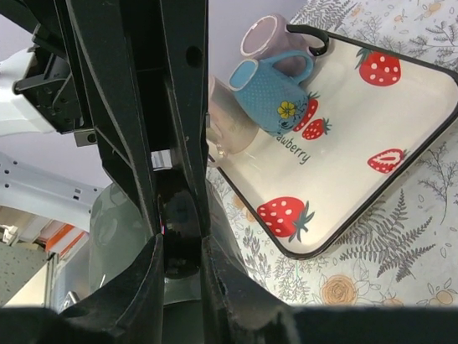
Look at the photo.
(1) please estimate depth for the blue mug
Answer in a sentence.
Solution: The blue mug sits 495 mm from the camera.
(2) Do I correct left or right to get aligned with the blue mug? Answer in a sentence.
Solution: The lateral correction needed for the blue mug is to the right.
